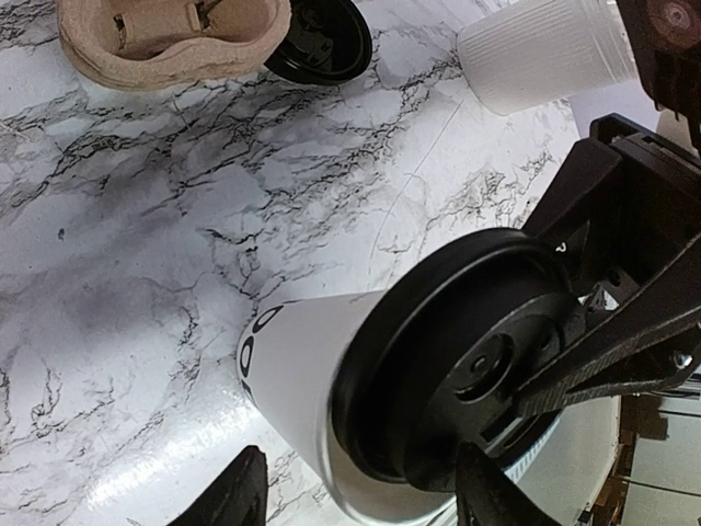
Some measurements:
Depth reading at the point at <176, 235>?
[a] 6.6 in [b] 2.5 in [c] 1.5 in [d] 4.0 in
[a]

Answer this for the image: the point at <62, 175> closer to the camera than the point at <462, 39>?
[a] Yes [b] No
[a]

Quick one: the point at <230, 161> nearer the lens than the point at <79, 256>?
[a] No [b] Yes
[a]

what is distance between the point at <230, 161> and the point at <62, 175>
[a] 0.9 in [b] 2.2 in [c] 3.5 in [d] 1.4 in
[c]

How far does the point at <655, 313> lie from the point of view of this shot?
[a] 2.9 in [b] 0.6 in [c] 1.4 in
[a]

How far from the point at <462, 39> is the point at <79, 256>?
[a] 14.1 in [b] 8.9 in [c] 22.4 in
[a]

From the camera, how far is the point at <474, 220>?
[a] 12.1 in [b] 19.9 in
[a]

